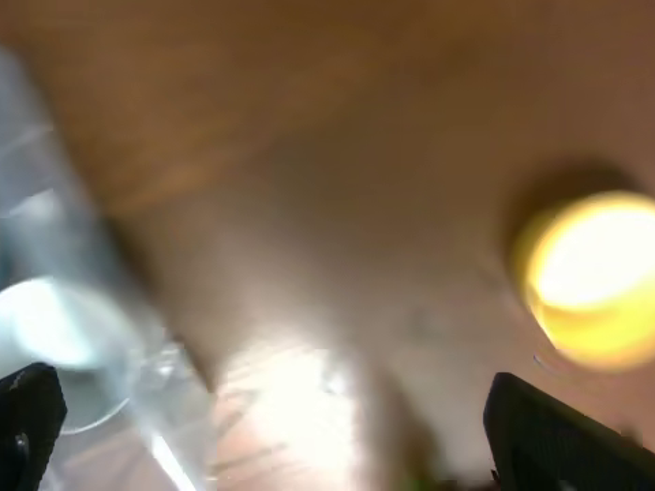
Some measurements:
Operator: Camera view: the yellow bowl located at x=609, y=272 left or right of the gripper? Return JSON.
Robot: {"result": "right"}
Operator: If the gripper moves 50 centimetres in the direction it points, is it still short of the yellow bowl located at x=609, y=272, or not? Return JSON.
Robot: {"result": false}
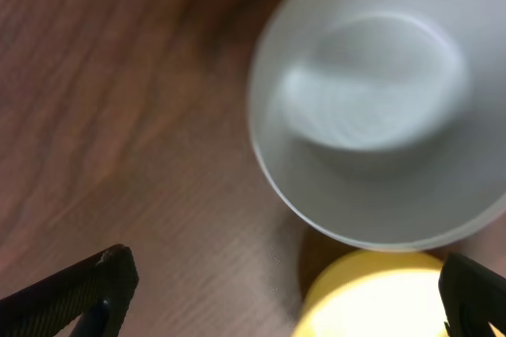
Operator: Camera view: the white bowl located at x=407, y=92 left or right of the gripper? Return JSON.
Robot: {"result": "right"}
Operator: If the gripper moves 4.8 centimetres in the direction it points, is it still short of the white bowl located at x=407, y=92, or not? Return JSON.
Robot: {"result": true}
